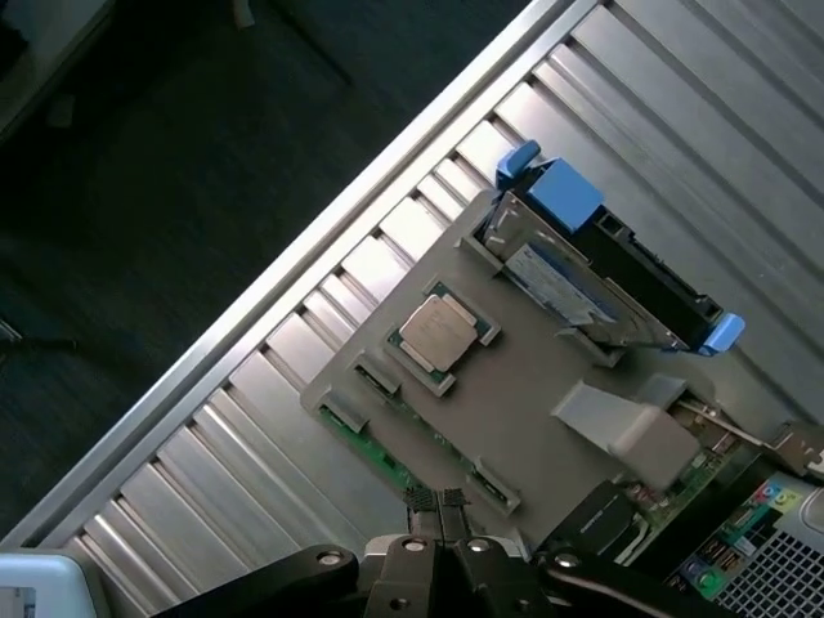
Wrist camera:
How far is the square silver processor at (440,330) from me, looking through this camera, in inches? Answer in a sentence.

Measured from the camera, the square silver processor at (440,330) is 13.7 in away.

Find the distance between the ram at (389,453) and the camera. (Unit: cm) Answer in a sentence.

The ram at (389,453) has a depth from the camera of 35.7 cm.

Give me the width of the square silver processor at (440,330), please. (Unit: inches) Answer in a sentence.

The width across the square silver processor at (440,330) works out to 1.8 in.

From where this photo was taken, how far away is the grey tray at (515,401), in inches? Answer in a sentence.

From the lens, the grey tray at (515,401) is about 14.1 in away.

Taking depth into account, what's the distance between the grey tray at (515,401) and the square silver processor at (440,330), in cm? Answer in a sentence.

Measured point to point, the grey tray at (515,401) and the square silver processor at (440,330) are 7.4 cm apart.

